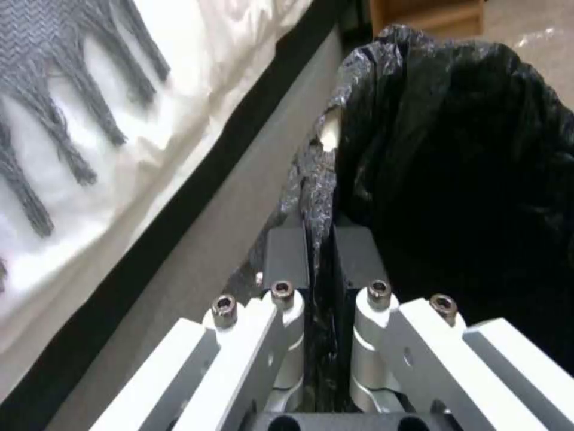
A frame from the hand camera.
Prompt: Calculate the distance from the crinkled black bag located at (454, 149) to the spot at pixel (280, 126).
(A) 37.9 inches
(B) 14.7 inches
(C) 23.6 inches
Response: (C) 23.6 inches

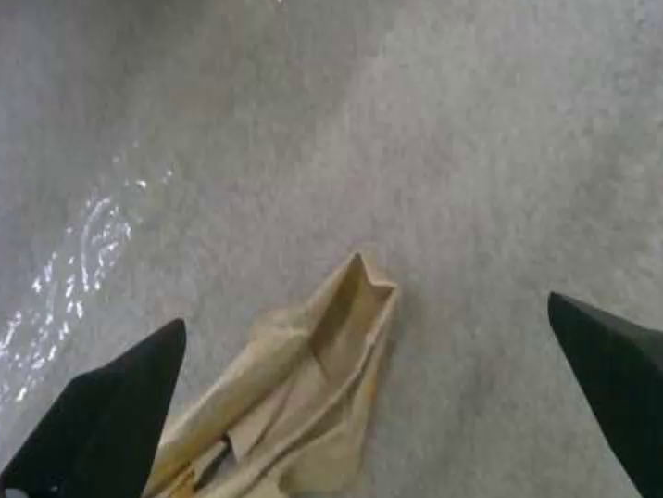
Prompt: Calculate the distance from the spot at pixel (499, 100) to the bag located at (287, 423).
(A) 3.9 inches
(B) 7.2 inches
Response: (B) 7.2 inches

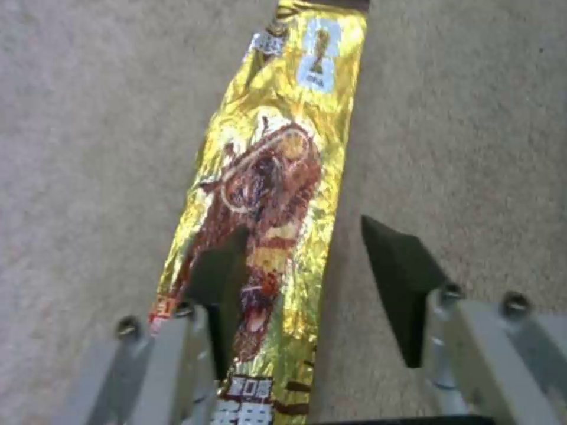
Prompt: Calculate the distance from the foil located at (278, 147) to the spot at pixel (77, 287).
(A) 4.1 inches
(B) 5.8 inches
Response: (A) 4.1 inches

